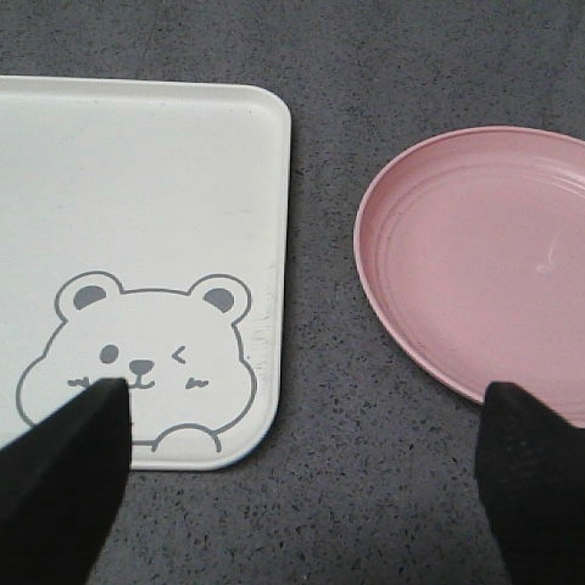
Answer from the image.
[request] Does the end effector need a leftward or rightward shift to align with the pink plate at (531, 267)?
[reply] Right
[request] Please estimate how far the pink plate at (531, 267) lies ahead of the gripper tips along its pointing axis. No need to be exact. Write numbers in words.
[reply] Nine inches
